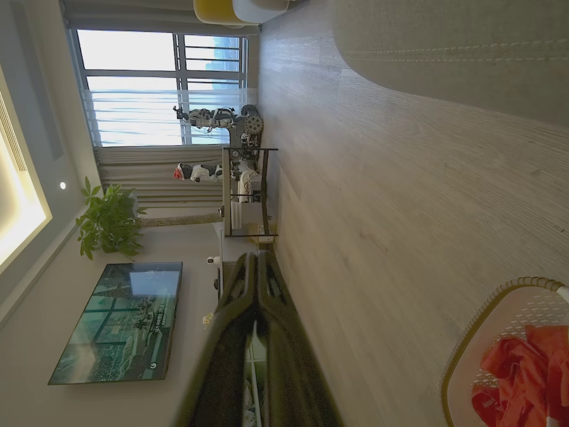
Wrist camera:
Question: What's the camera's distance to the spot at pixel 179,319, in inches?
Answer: 96 inches

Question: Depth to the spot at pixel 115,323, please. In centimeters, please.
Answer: 236 centimeters

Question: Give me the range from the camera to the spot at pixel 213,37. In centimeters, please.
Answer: 333 centimeters

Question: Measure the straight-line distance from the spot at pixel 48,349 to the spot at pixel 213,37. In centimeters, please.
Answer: 354 centimeters

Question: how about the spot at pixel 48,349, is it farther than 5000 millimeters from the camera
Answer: nope

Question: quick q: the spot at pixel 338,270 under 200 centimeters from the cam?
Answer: yep

